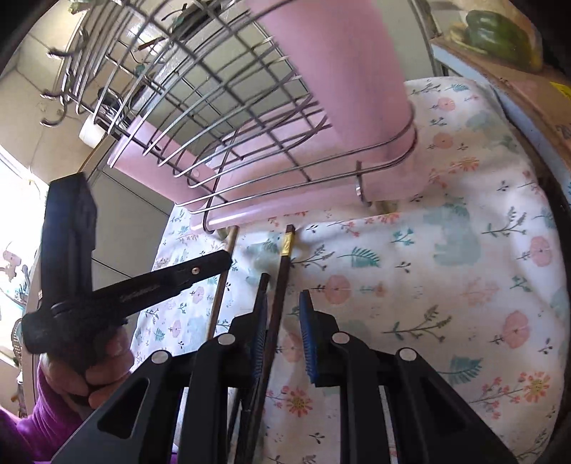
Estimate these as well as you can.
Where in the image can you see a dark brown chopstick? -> x=277, y=311
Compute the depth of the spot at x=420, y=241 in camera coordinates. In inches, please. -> Roughly 5.3 inches from the viewpoint.
